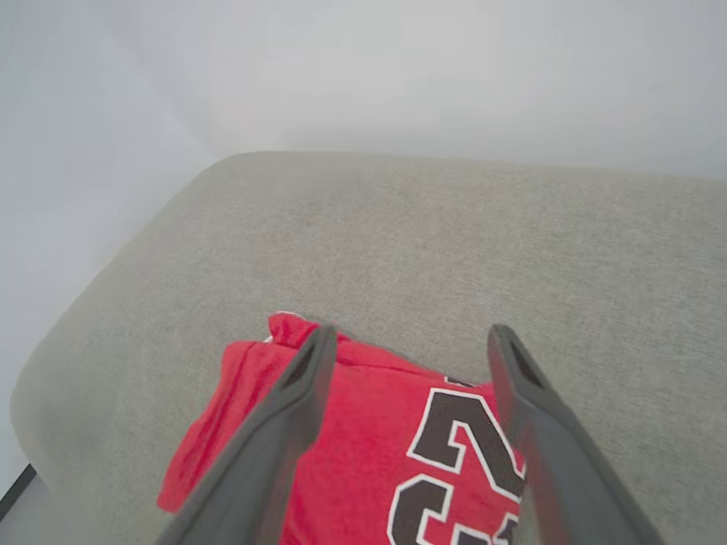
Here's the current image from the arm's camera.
From where this photo was taken, how far away is the garment at (366, 446)?
Options: 95.4 centimetres | 45.7 centimetres | 199.2 centimetres | 21.9 centimetres

21.9 centimetres

What's the distance between the garment at (366, 446) and the spot at pixel (557, 325)?
Options: 15.6 centimetres | 7.1 centimetres | 3.3 centimetres | 34.1 centimetres

15.6 centimetres

Of the spot at pixel (457, 163) and the spot at pixel (472, 127), which is a longer way from the camera?
Options: the spot at pixel (457, 163) | the spot at pixel (472, 127)

the spot at pixel (472, 127)

Work out how far the spot at pixel (556, 348) is from the camera's viewpoint.
Options: 24.7 centimetres | 37.7 centimetres

24.7 centimetres

Checking: how far is the spot at pixel (604, 33) from my camera right now?
Options: 37.7 centimetres | 73.7 centimetres

37.7 centimetres

The spot at pixel (411, 51) is how far from the camera?
Options: 27.2 centimetres | 51.6 centimetres

51.6 centimetres

Does the camera see the spot at pixel (587, 453) at a greater distance than the spot at pixel (557, 325)?
Options: No | Yes

No

